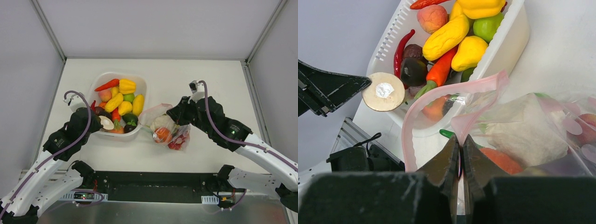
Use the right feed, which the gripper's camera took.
Query: From the camera, how far is point x=365, y=31 in cm? A rough figure will do.
Result: 65
Query: point x=587, y=195 vs point x=581, y=62, which is further away
Result: point x=581, y=62
Query: How much distance lies between point x=492, y=15 and point x=587, y=195, point to point in cm? A rough figure will do.
Result: 41
Query: Camera distance of point x=492, y=15 in cm? A rough figure will do.
Result: 39
